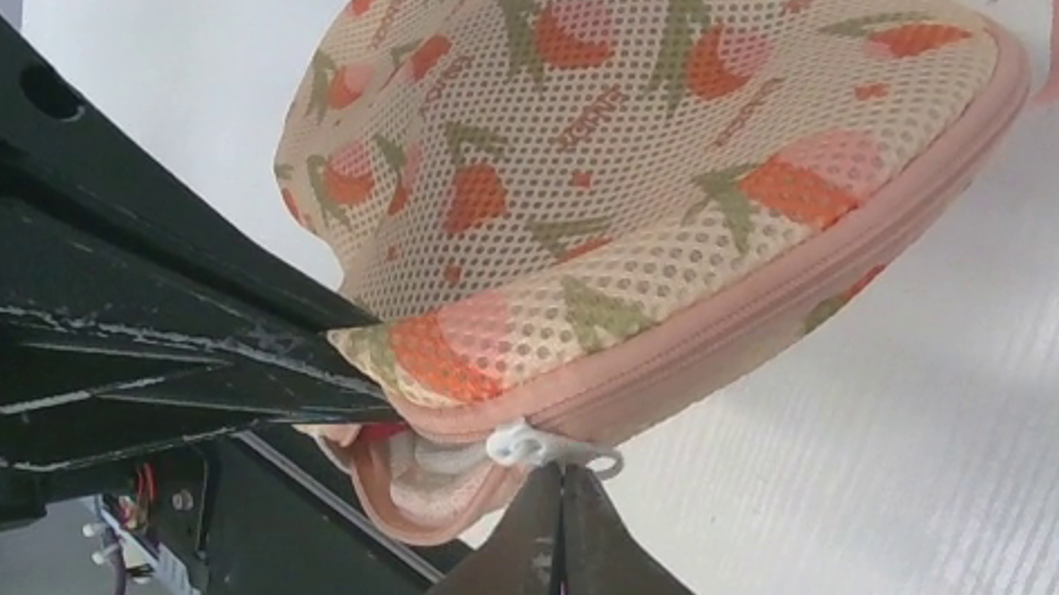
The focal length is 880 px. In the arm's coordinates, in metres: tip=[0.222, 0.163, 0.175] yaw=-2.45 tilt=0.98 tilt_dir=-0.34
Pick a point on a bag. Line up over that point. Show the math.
Bag: at (595, 156)
Spot straight below the gripper: (881, 400)
Gap right in the picture: about -0.032 m
Gap up in the picture: about 0.066 m
Picture right, in the arm's axes = (cos(yaw), sin(yaw)) = (cos(-2.45), sin(-2.45)) = (-0.770, -0.638)
Picture up, in the arm's axes = (-sin(yaw), cos(yaw)) = (0.638, -0.770)
Move = gap right * picture right + gap up * picture up = -0.032 * (-0.770, -0.638) + 0.066 * (0.638, -0.770) = (0.067, -0.030) m
Target = tip + move = (0.222, 0.163) + (0.067, -0.030) = (0.289, 0.133) m
Distance to move = sqrt(0.067^2 + (-0.030)^2) = 0.073 m
Lined up already (within 0.02 m)? 0.073 >= 0.02, so no
